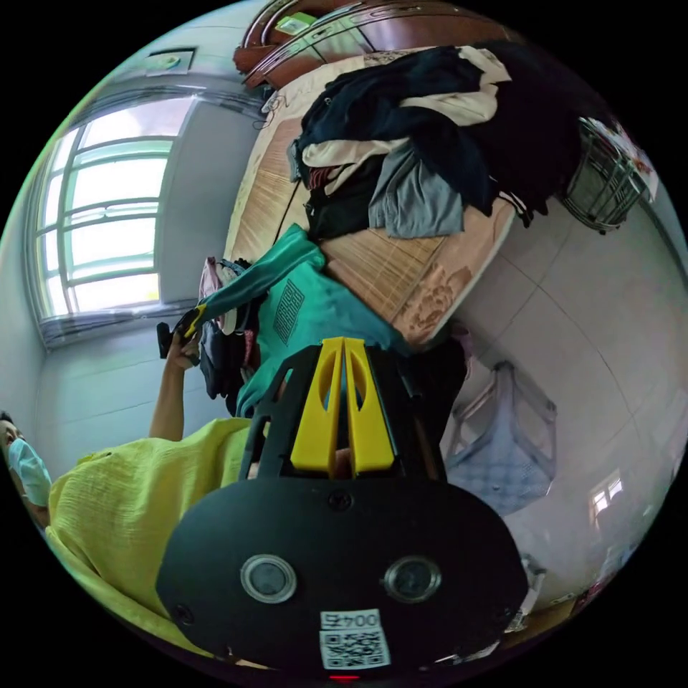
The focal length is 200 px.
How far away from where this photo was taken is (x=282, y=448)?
0.204ft

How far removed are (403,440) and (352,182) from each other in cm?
66.7

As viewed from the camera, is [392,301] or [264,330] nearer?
[392,301]

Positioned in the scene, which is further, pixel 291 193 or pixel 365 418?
pixel 291 193

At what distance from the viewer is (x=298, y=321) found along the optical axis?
2.579 feet

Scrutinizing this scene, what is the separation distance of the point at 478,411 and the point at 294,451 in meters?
0.923

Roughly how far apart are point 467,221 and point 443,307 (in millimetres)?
227

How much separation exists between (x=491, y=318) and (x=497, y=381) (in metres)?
0.277

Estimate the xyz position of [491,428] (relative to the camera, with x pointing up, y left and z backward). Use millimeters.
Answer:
(-233, -435, -471)

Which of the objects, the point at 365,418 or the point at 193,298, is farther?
the point at 193,298

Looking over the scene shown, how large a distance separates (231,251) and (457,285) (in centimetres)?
159.1

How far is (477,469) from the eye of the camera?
1.494ft

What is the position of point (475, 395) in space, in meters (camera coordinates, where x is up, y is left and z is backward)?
(-0.218, -0.623, -0.825)

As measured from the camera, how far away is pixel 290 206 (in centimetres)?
72.7

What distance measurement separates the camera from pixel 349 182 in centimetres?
47.6

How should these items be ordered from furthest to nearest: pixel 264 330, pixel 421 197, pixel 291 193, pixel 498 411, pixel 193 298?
pixel 193 298, pixel 264 330, pixel 291 193, pixel 498 411, pixel 421 197

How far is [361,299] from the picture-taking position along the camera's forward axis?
1.855 feet

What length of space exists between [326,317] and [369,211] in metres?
0.358

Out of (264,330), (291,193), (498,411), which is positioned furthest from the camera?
(264,330)

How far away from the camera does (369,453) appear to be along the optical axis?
62mm

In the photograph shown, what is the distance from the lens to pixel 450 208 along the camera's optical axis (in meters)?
0.328

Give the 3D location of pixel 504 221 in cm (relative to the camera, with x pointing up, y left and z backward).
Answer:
(29.0, -35.8, -30.7)

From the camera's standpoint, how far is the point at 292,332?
2.716 ft
